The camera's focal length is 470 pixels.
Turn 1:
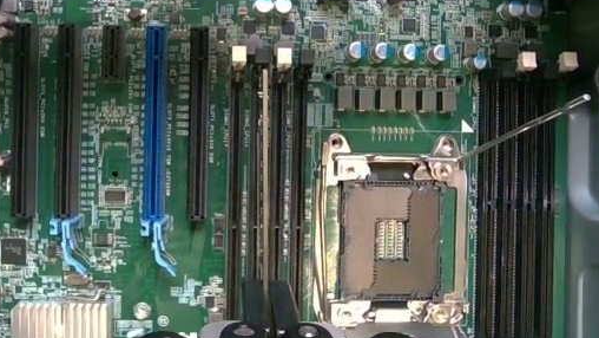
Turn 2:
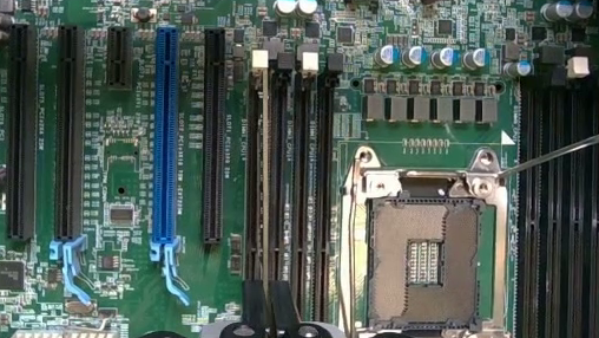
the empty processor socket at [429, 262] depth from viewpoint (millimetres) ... 210
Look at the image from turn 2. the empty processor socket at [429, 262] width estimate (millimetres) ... 50
